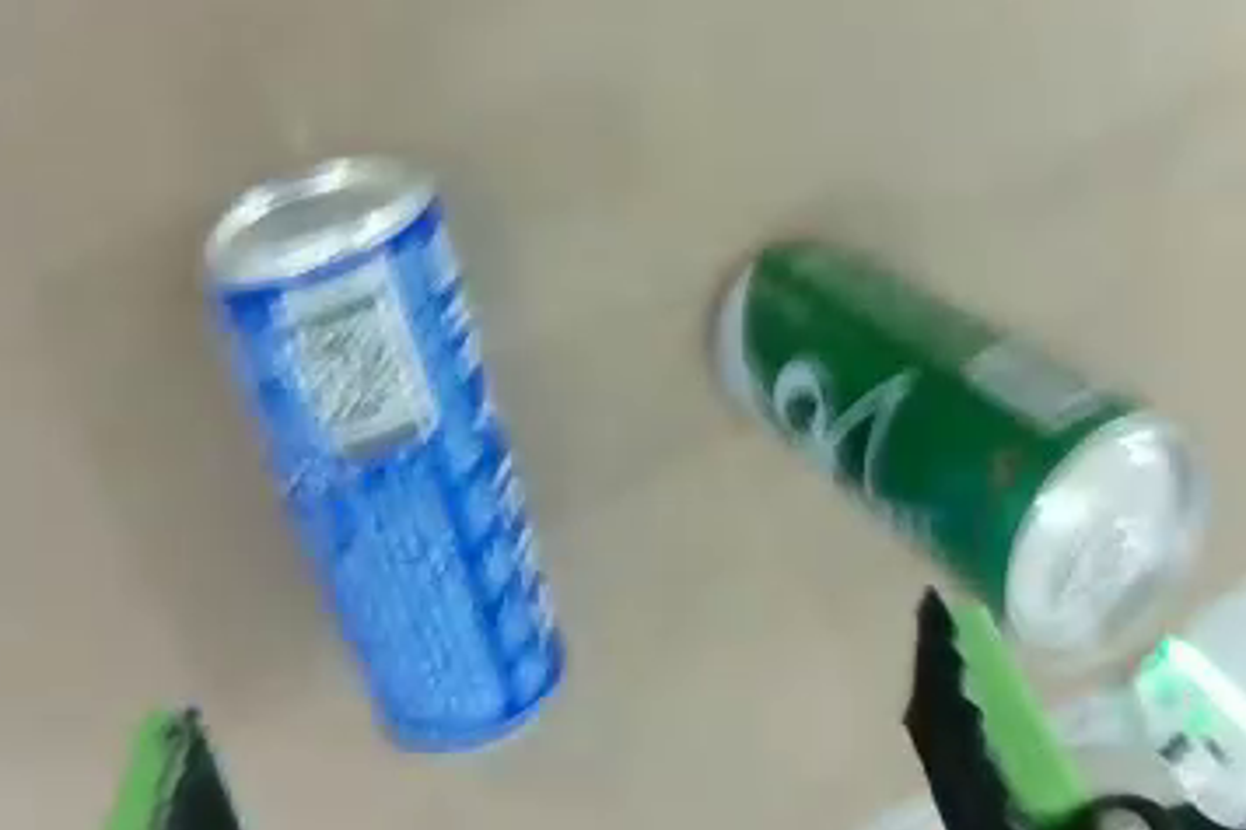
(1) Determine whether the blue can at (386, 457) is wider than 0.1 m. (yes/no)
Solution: No.
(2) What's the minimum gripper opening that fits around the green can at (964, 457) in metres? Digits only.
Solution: 0.049
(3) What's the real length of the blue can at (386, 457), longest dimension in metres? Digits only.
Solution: 0.143
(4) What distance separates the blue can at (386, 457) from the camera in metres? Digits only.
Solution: 0.267
